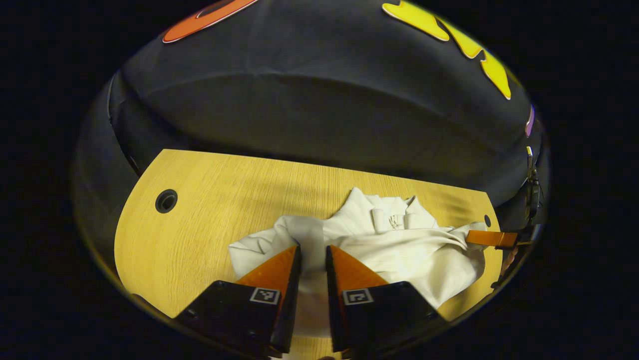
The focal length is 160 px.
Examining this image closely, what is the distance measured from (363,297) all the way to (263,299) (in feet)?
0.14

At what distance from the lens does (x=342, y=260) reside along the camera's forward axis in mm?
103

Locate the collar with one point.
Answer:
(395, 212)

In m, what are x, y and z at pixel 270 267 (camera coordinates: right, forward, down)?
(-0.032, 0.089, 0.063)

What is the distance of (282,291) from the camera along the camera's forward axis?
0.205 feet

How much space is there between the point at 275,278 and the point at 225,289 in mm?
31

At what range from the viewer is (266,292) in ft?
0.18

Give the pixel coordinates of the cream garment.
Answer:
[400, 249]

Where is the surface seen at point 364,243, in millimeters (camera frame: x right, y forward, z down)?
(50, 159, 75)

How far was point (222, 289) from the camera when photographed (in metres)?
0.05

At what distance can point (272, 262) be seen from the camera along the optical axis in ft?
0.31

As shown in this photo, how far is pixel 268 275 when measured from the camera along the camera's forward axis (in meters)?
0.08

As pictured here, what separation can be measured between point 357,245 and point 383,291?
0.10m

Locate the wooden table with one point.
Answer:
(209, 220)

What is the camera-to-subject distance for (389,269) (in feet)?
0.47

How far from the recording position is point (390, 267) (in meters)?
0.14
